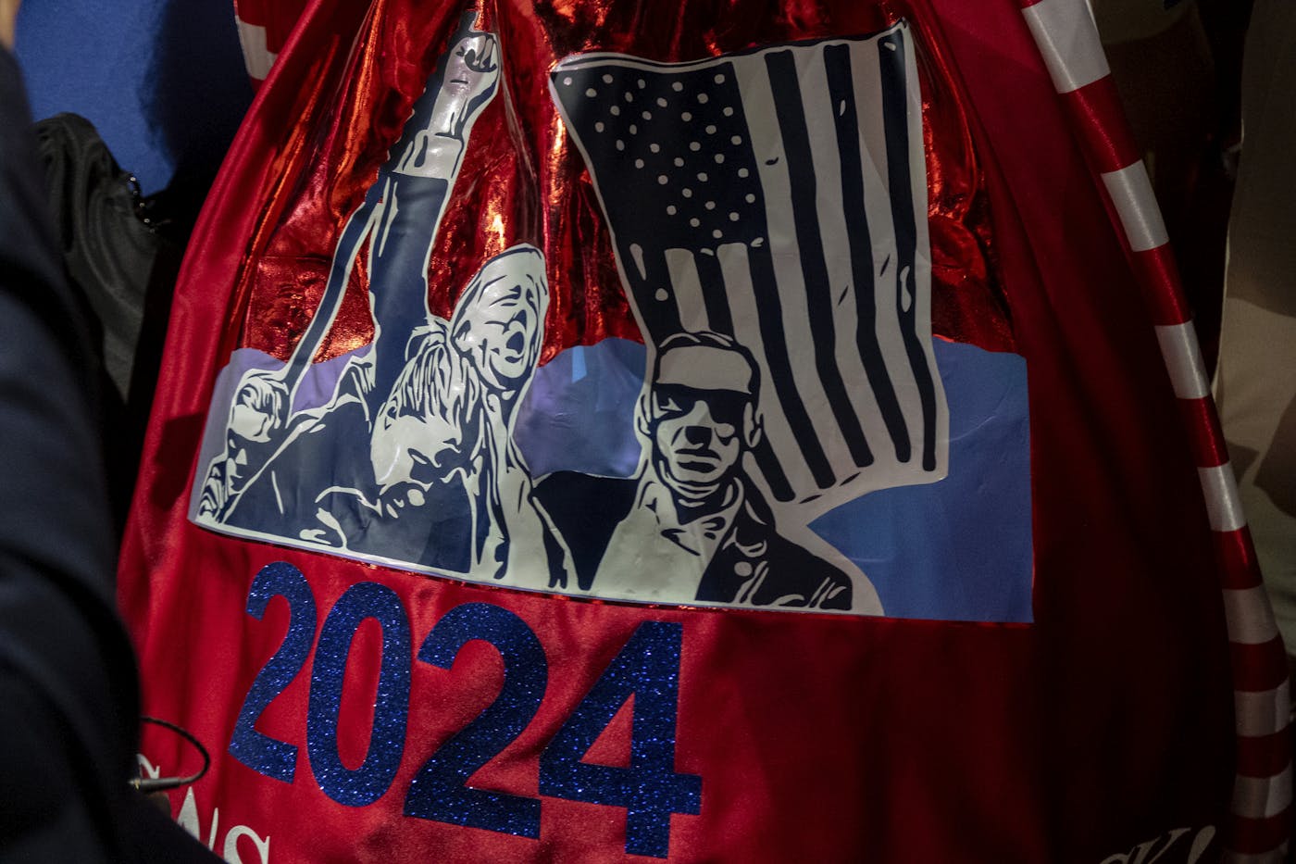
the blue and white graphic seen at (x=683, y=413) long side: 42 cm
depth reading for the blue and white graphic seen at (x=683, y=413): 81 cm
